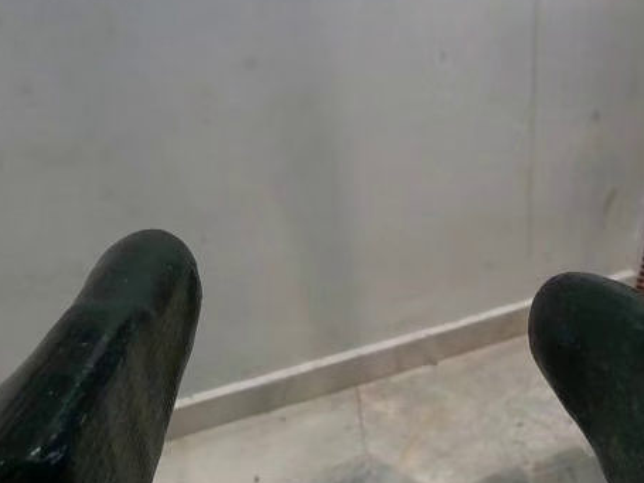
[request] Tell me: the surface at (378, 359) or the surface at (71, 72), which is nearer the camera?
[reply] the surface at (71, 72)
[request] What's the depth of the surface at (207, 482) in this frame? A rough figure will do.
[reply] 102cm
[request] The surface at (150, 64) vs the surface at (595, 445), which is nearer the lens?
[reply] the surface at (595, 445)
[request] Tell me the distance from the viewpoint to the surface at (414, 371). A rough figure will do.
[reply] 118cm
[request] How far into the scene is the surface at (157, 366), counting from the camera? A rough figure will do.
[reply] 8cm
